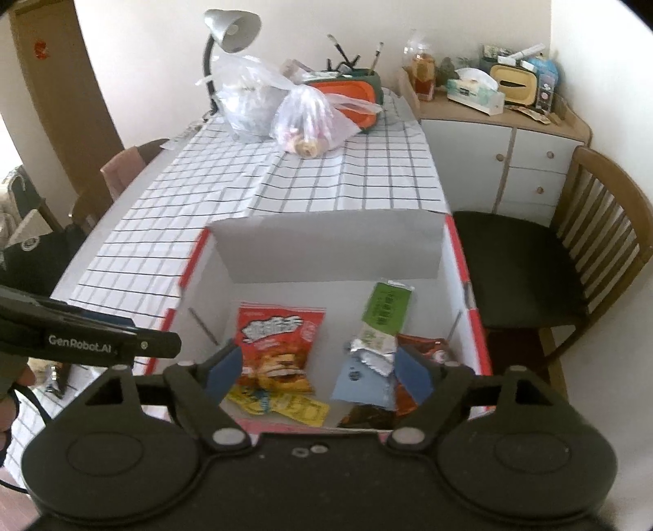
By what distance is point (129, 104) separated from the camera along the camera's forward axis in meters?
0.97

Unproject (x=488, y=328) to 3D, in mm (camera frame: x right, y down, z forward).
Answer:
(406, 123, 645)

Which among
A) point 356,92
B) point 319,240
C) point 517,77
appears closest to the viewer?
point 319,240

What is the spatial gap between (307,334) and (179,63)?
3.763ft

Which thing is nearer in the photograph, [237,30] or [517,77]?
[237,30]

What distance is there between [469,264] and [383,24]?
0.82m

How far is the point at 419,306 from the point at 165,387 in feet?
1.04

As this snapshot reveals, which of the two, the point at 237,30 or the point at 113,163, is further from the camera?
the point at 113,163

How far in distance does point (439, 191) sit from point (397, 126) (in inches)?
11.69

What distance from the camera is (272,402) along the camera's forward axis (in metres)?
0.28

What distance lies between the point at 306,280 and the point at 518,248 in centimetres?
73.7

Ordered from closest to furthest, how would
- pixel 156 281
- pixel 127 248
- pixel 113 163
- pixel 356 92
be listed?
pixel 156 281 < pixel 127 248 < pixel 356 92 < pixel 113 163

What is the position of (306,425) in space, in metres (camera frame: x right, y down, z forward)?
(-0.013, 0.143, 0.269)

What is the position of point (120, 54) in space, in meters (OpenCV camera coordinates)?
(-0.820, -0.917, 0.780)

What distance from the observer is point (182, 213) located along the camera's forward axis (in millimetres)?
554

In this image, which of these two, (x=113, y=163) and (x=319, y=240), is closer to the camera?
(x=319, y=240)

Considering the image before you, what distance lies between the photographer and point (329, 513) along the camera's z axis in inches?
1.48

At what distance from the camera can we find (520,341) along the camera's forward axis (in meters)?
0.99

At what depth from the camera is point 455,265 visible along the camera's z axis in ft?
0.85

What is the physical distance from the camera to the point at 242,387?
11.75 inches

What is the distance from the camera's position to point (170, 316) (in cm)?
25.9

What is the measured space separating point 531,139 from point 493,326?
55.2 centimetres

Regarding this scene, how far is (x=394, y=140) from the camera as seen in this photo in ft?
2.08
